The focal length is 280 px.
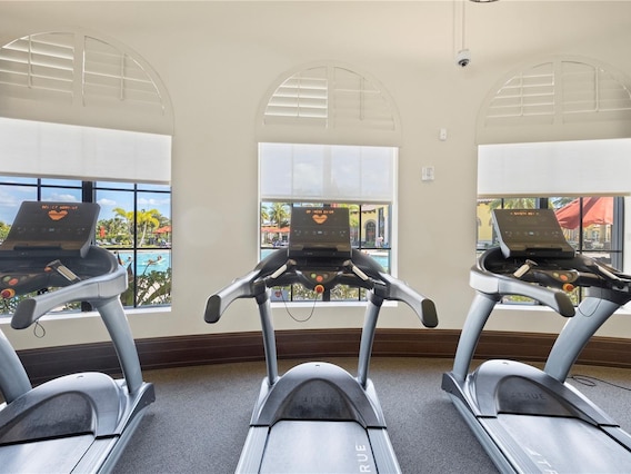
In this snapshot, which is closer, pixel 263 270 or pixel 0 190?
pixel 263 270

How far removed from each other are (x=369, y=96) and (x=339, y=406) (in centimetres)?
283

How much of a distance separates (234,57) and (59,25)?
58.9 inches

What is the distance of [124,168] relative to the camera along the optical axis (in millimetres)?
2619

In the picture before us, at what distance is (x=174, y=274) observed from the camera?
272cm

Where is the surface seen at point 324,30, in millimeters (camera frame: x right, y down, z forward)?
(90, -2016, 2772)

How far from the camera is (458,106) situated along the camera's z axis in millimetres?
2992

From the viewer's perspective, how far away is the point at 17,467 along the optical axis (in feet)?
4.51

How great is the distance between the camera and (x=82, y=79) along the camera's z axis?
2.50 m

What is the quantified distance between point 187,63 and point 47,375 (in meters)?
3.09

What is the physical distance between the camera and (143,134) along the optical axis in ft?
8.77

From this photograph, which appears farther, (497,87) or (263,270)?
(497,87)

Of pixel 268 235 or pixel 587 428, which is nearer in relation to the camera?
pixel 587 428

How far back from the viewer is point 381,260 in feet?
10.3

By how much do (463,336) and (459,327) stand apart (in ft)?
2.96

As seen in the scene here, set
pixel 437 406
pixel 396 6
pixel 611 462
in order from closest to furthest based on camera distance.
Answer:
pixel 611 462, pixel 437 406, pixel 396 6

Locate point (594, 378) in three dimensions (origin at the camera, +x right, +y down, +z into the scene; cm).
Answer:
(255, 129, 262)

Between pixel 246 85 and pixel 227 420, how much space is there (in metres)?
2.93

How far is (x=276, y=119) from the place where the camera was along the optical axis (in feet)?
9.42

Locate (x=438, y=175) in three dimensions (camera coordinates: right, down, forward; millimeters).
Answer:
(1288, -647, 2996)

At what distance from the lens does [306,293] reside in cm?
317

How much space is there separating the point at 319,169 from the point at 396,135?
2.89 feet

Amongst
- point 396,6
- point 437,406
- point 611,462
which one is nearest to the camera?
point 611,462
